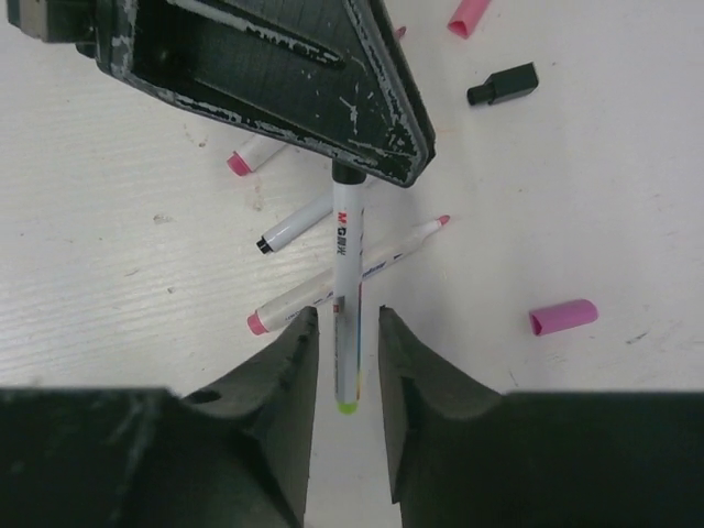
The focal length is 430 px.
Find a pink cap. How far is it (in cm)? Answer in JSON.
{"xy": [565, 316], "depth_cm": 21.0}
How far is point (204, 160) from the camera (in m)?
0.214
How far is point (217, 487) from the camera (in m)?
0.054
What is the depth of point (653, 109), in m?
0.224
